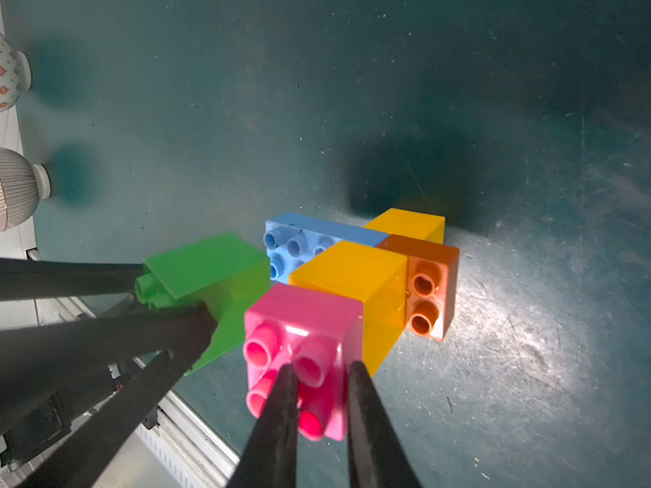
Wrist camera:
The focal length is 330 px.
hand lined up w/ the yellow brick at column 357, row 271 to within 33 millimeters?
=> Yes.
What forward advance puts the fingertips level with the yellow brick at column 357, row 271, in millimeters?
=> 32 millimeters.
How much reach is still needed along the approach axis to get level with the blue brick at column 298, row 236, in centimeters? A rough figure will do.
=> 7 centimeters.
